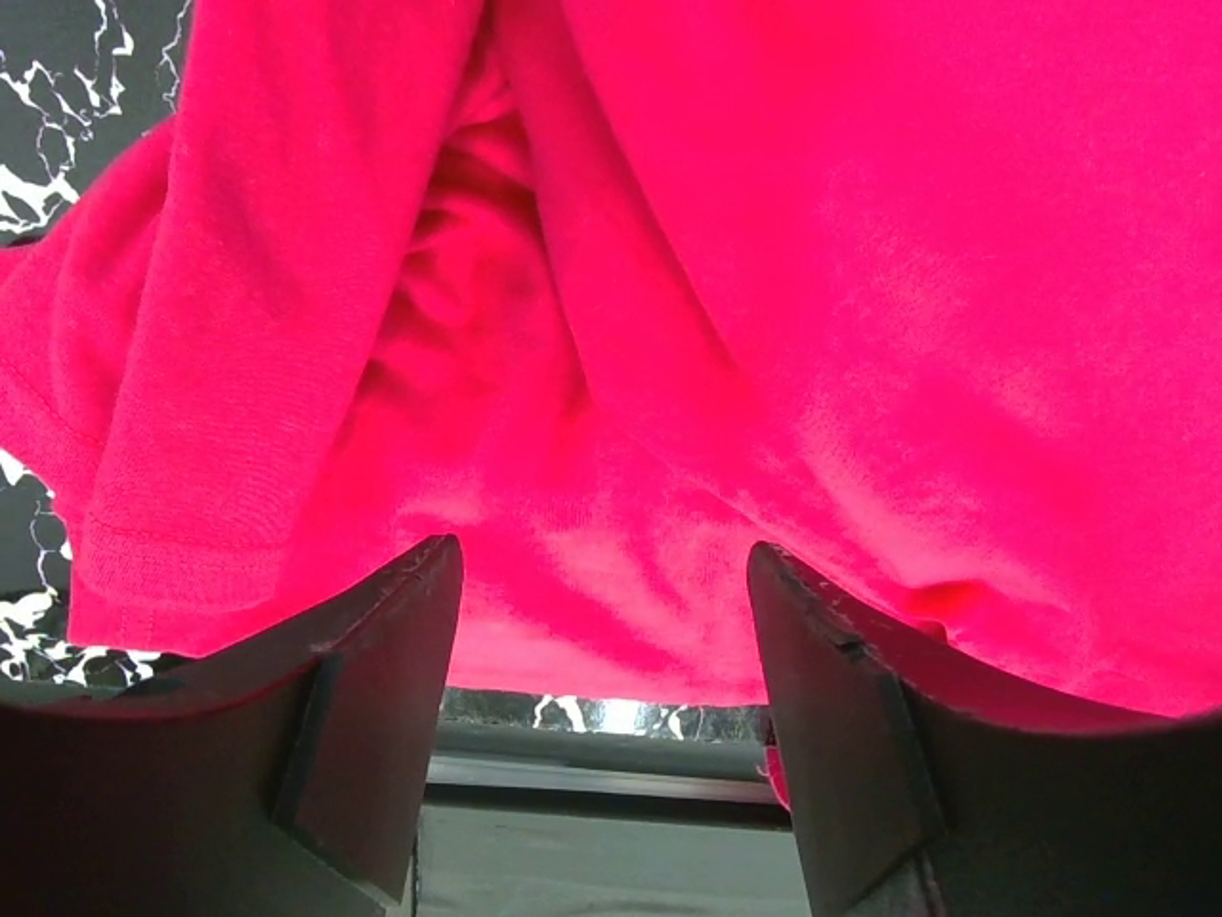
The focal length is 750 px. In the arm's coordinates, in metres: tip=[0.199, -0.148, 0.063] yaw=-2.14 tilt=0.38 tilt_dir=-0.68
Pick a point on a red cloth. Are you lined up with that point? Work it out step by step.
Red cloth: pixel (617, 295)
Where the gripper would land: (598, 449)
Gap right in the picture ~ 0.004 m
Gap up in the picture ~ 0.043 m
Picture right, in the arm's axes = (cos(yaw), sin(yaw)) = (cos(-2.14), sin(-2.14)) = (-0.539, -0.842)
Picture up, in the arm's axes = (-sin(yaw), cos(yaw)) = (0.842, -0.539)
Move = gap right * picture right + gap up * picture up = 0.004 * (-0.539, -0.842) + 0.043 * (0.842, -0.539) = (0.034, -0.027) m
Goal = tip + move = (0.199, -0.148) + (0.034, -0.027) = (0.233, -0.175) m
Length of the move = sqrt(0.034**2 + (-0.027)**2) = 0.043 m
Lined up (within 0.02 m)? 0.043 >= 0.02, so no
